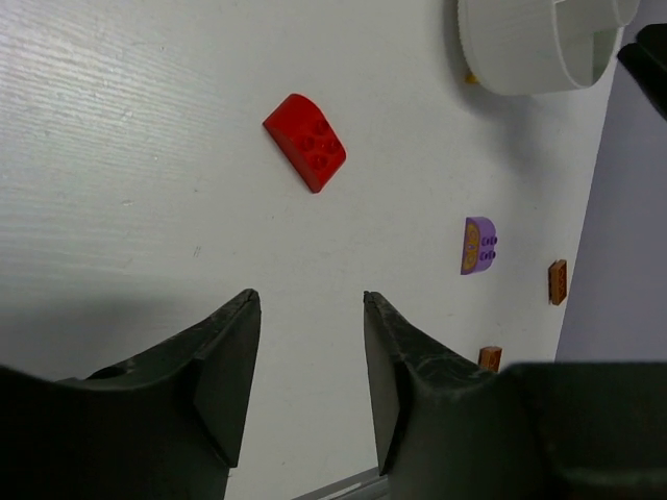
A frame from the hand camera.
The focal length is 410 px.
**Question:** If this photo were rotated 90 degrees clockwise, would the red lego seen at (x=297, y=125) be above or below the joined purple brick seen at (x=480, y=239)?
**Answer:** above

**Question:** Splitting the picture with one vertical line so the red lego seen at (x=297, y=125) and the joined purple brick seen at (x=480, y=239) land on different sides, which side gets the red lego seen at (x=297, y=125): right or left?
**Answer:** left

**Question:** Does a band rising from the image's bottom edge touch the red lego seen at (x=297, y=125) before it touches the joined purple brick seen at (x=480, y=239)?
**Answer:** no

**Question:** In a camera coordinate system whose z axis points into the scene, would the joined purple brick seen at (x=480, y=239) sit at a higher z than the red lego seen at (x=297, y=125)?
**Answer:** yes

